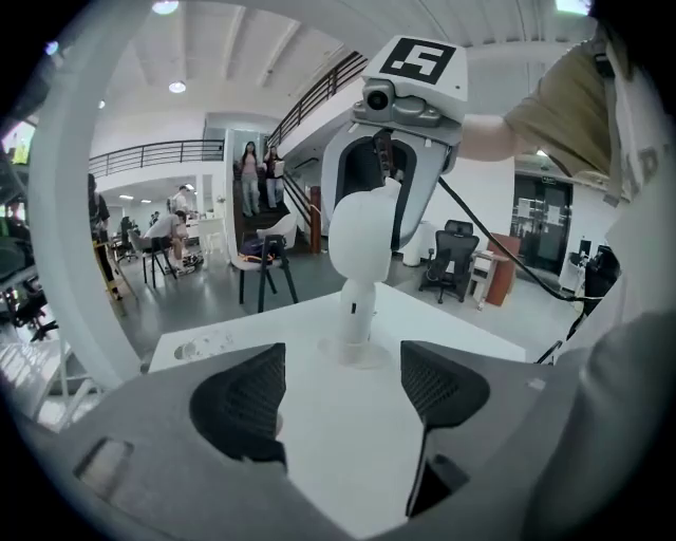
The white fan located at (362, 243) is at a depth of 0.109 metres.
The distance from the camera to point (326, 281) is 1.892 metres.
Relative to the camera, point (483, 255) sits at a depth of 1.617 metres.
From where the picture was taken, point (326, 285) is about 1.790 metres away.
